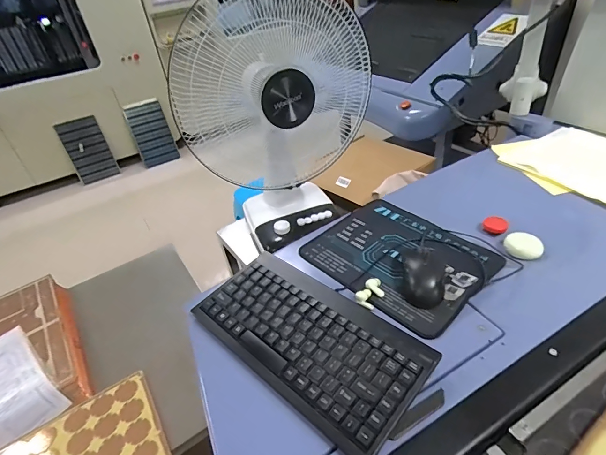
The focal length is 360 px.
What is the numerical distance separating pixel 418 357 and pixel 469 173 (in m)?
0.470

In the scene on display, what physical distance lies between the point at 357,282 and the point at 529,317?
22.1 cm

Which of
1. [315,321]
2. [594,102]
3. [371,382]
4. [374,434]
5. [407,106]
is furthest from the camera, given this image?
[407,106]

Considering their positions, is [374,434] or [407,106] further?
[407,106]

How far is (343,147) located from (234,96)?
20.31 inches

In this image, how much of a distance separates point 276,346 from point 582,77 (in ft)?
3.017

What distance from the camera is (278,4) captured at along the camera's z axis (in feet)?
2.624

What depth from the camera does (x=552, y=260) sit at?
0.544m

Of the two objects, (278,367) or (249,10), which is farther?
(249,10)

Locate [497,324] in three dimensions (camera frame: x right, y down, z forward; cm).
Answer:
(24.5, 12.2, 45.4)

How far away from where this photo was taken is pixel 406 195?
0.702m

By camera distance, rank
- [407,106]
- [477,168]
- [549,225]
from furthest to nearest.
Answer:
1. [407,106]
2. [477,168]
3. [549,225]

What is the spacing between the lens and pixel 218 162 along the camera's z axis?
147.0 cm

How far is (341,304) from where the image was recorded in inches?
18.65

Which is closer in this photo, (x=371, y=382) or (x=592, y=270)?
(x=371, y=382)

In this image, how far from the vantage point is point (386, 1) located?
6.674 feet

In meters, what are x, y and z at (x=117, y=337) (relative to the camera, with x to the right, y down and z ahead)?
(-0.579, 0.341, 1.126)

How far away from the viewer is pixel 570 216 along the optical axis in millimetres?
610

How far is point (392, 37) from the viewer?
6.634 ft

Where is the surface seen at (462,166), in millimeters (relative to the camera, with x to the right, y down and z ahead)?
(335, -128, 760)

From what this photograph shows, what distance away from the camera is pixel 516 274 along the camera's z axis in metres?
0.516

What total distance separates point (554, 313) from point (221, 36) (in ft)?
2.634

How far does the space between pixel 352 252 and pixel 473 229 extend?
0.232 meters
